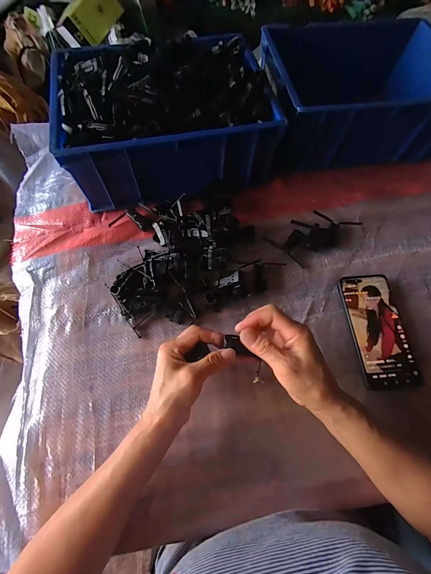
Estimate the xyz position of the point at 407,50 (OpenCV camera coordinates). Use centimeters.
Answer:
(39.6, -48.7, 53.7)

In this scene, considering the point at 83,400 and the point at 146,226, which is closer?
the point at 83,400

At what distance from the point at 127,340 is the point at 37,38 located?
148.3cm

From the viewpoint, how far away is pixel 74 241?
17.04 inches

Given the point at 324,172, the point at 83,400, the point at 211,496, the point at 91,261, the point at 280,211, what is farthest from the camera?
the point at 324,172

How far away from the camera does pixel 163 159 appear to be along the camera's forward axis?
394 mm

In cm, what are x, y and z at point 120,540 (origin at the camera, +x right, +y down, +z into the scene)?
(-9.8, 26.3, 27.0)

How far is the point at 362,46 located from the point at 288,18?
1.052 m

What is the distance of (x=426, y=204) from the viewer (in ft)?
1.583

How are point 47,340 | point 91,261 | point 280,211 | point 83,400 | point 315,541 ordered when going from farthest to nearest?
1. point 280,211
2. point 91,261
3. point 47,340
4. point 83,400
5. point 315,541

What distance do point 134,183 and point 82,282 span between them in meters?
0.180

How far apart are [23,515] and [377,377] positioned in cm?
45.6

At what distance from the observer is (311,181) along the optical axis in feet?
1.638

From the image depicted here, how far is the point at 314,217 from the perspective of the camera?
0.451 meters

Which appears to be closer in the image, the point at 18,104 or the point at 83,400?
the point at 83,400

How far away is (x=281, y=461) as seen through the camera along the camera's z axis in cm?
31.1

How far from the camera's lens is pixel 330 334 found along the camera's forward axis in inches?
15.13

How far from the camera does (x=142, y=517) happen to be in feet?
0.941

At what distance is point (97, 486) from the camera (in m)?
0.247

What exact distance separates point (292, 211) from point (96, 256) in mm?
345

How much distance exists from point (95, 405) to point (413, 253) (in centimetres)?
54.8

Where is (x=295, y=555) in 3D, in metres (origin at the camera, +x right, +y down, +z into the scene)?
(0.058, 0.194, 0.187)

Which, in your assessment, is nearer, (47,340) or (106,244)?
(47,340)
